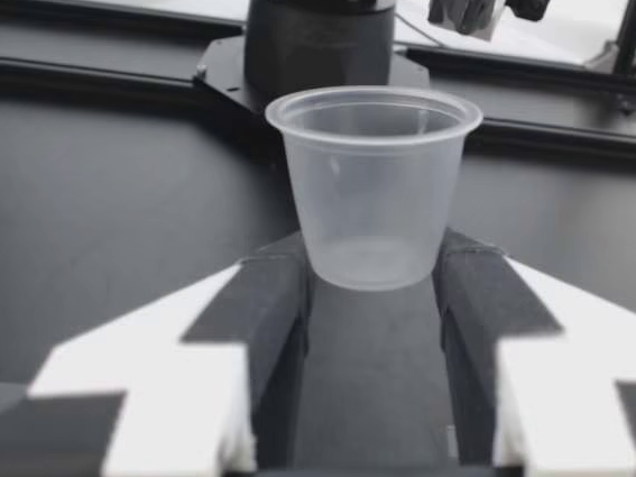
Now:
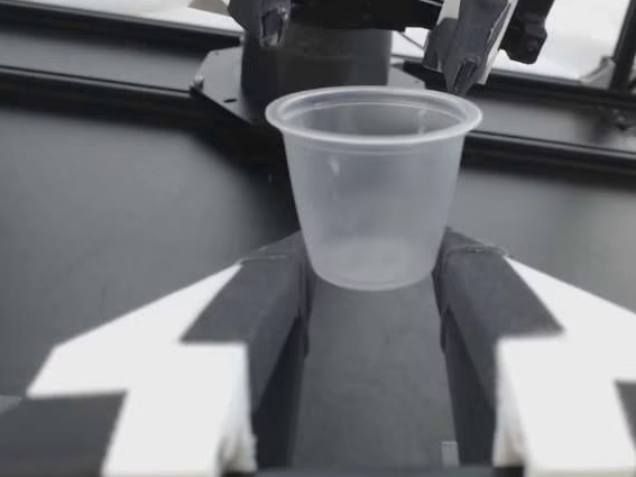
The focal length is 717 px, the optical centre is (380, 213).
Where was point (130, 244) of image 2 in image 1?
[135, 233]
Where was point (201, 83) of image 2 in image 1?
[204, 72]
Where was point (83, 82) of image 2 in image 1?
[85, 73]
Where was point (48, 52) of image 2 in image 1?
[50, 43]
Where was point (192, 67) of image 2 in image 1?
[194, 57]
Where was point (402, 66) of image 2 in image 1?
[404, 53]
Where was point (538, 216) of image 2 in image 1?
[543, 201]
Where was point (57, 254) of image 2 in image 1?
[62, 243]
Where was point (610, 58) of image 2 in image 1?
[614, 43]
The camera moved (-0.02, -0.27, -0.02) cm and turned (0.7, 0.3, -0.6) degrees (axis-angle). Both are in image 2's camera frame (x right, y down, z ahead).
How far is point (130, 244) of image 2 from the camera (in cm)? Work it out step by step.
In image 1: (135, 233)
Lens distortion: small
Corrected for the turn = (135, 233) rotated by (-0.7, -0.3, 0.6) degrees = (130, 239)
Disparity in y = 239 - 244 = -5 px, too small to triangulate
Depth by eye ≈ 43.2 cm
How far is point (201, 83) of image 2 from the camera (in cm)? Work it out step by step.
In image 1: (204, 72)
Lens distortion: small
Corrected for the turn = (204, 72) rotated by (-0.7, -0.3, 0.6) degrees = (202, 79)
Disparity in y = 79 - 83 = -4 px, too small to triangulate
Depth by eye ≈ 58.4 cm
